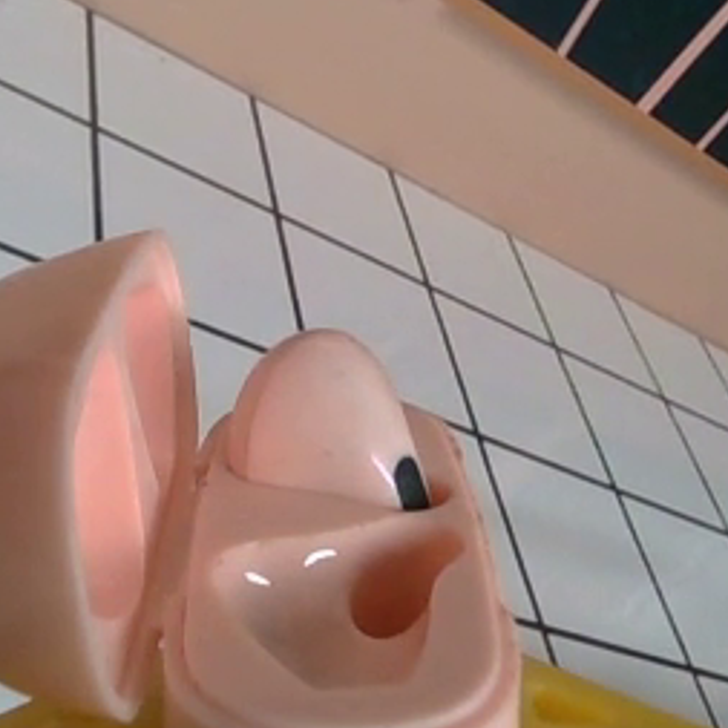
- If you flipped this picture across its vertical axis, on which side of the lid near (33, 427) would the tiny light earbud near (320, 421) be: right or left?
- Left
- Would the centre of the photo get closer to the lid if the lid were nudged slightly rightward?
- Yes
